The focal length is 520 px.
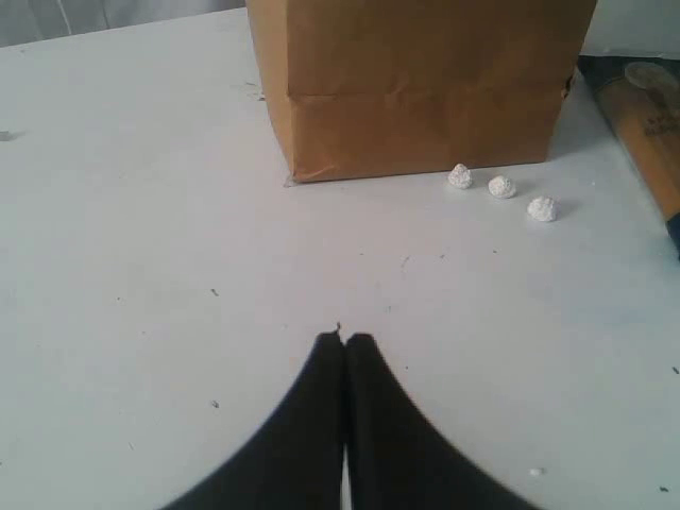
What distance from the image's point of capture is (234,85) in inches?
21.32

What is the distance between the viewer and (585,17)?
1.185ft

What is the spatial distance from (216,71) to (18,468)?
1.403ft

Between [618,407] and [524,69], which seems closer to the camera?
[618,407]

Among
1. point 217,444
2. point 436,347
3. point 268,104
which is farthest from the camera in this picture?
point 268,104

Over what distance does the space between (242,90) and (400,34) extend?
0.796 ft

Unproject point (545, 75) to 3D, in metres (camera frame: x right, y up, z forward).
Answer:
(0.150, 0.112, 0.381)

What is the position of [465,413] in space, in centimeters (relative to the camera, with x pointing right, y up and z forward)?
(6.4, -9.1, 26.3)

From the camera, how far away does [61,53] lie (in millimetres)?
592

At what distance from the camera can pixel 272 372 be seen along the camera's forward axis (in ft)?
0.922

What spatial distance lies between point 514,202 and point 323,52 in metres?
0.183

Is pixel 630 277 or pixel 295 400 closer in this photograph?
pixel 295 400

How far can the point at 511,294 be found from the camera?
1.070ft

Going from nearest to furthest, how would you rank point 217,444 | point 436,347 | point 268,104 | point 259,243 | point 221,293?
point 217,444 → point 436,347 → point 221,293 → point 259,243 → point 268,104

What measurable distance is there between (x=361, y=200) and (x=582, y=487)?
0.761 feet

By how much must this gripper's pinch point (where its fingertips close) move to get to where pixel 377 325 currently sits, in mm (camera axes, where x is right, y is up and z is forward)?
(22, -23, 186)

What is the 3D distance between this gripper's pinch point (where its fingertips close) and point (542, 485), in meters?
0.169

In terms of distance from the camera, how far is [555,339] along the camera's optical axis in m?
0.300

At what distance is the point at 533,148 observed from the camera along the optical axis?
426 millimetres

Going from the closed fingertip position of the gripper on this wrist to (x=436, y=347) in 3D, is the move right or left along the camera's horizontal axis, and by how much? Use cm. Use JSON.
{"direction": "right", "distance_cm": 5.3}

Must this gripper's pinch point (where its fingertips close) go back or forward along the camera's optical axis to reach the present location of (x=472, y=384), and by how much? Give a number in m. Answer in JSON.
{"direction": "forward", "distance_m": 0.157}

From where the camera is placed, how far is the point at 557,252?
357mm

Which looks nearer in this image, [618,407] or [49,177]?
[618,407]

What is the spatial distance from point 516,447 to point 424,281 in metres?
0.114

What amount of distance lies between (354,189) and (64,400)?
238mm

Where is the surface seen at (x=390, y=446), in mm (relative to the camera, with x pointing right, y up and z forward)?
(7, -30, 73)

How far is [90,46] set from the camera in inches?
24.07
